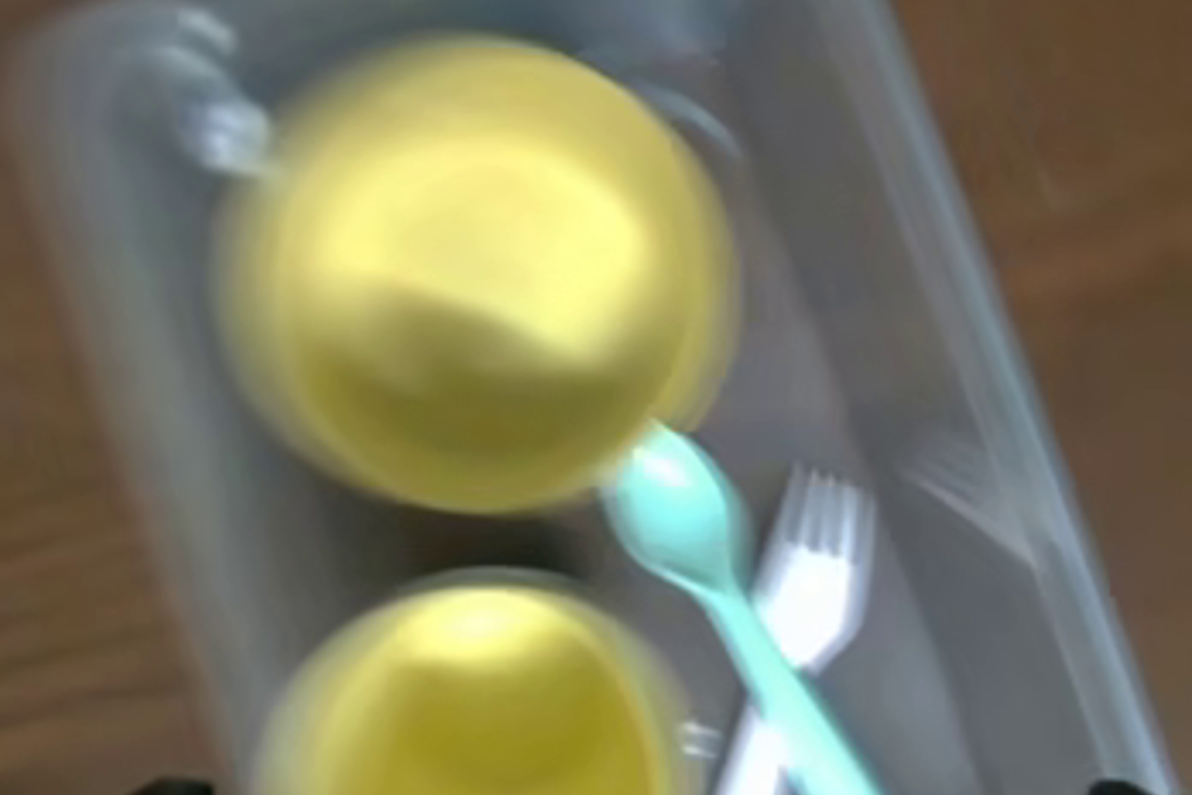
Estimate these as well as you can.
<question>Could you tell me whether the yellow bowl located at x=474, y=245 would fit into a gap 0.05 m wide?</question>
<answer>no</answer>
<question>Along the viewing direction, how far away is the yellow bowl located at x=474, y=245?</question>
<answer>31.2 cm</answer>
